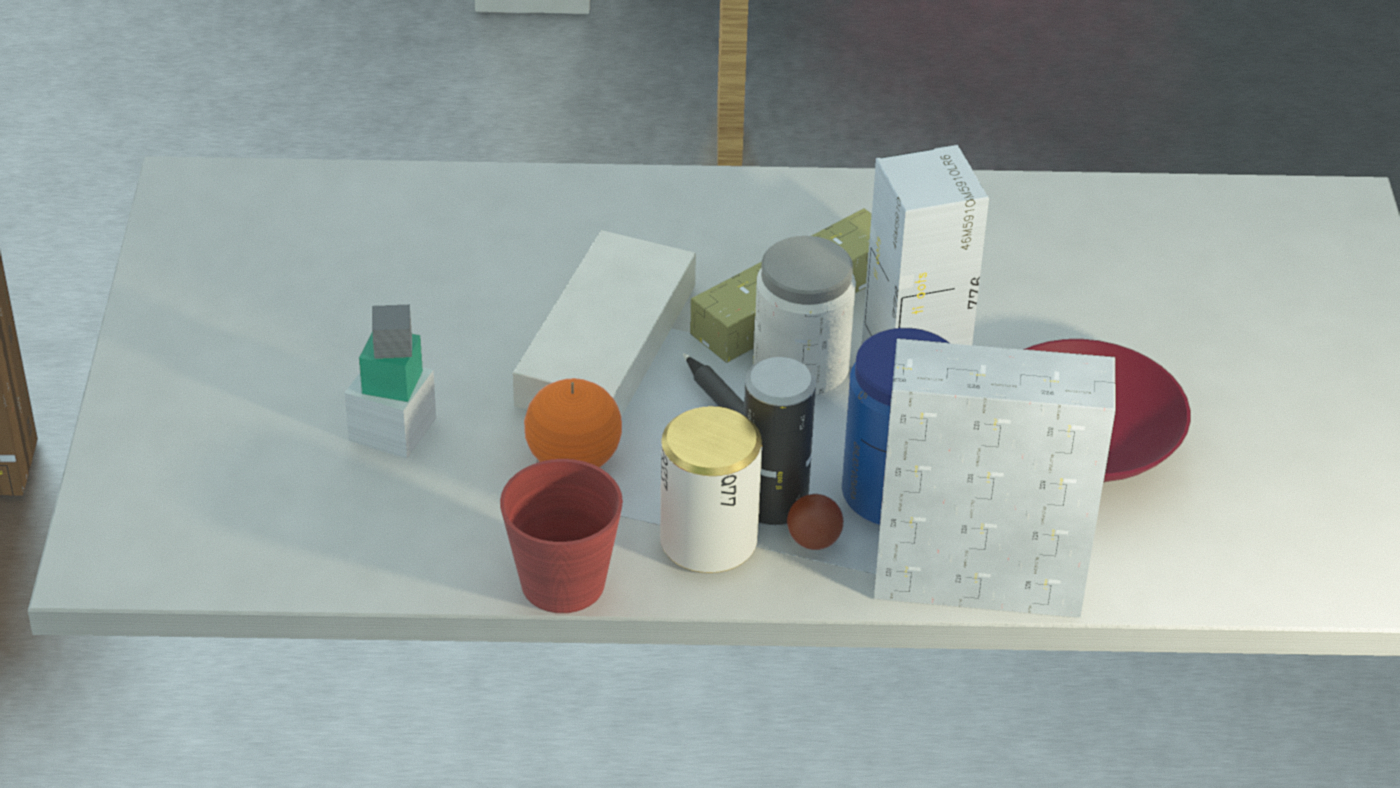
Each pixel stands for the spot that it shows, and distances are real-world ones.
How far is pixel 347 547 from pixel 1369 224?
951 millimetres

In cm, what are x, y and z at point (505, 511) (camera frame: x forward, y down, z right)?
(197.5, 8.6, -14.2)

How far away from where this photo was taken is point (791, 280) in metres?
2.127

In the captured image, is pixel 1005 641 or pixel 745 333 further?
pixel 745 333

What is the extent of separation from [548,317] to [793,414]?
0.290m

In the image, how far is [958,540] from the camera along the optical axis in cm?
197.7

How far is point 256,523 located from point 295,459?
0.075m

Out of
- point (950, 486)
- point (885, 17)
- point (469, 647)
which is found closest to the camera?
point (950, 486)

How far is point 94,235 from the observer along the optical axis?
3.654 meters

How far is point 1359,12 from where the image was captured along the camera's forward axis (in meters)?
4.109

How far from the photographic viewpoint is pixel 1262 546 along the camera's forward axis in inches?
81.81

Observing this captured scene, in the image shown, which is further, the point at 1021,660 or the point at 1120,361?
the point at 1021,660

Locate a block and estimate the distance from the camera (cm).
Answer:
(392,331), 206.8 cm

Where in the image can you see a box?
[925, 245]

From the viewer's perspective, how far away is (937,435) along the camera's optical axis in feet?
6.266

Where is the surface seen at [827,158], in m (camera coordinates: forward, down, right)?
(3.812, -0.332, 0.180)

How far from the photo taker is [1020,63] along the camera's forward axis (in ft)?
13.099

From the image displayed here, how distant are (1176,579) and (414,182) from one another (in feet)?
2.547

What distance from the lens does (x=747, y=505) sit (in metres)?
2.009
